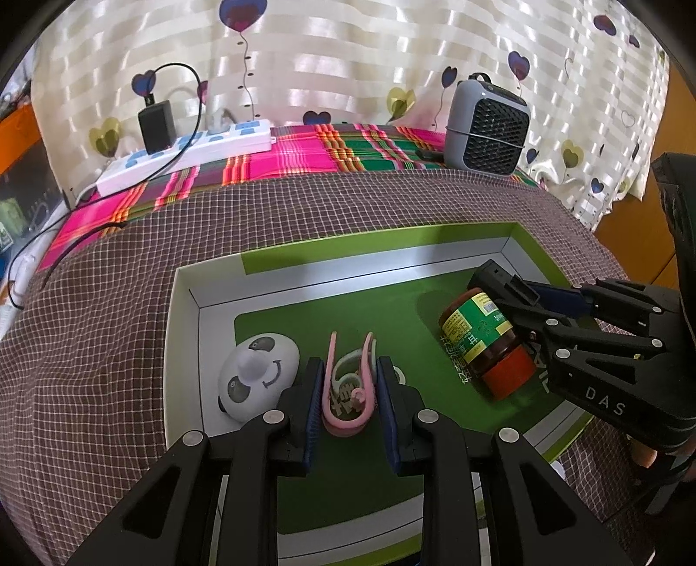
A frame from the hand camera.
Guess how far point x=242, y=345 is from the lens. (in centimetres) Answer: 11.2 centimetres.
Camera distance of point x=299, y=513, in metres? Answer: 0.085 metres.
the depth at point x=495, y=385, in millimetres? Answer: 117 millimetres.
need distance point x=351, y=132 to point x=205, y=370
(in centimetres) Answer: 38.2 centimetres.
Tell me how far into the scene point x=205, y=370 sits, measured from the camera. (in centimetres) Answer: 12.2 centimetres.
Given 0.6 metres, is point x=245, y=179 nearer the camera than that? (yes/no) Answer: Yes.
